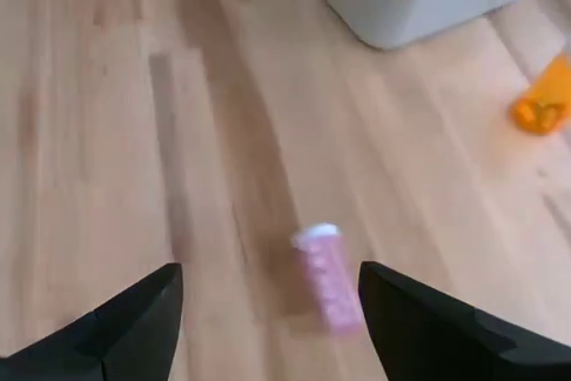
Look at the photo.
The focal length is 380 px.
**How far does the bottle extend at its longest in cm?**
6.8

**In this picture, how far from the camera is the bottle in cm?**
24.2

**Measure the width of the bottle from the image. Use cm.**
2.6

